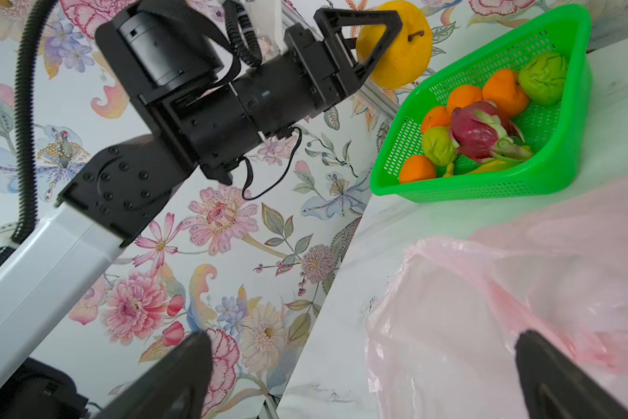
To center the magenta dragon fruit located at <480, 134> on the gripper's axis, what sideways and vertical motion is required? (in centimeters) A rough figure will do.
18 cm right; 7 cm down.
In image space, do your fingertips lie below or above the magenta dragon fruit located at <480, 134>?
Below.
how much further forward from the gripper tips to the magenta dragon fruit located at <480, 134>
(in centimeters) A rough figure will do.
37 cm.
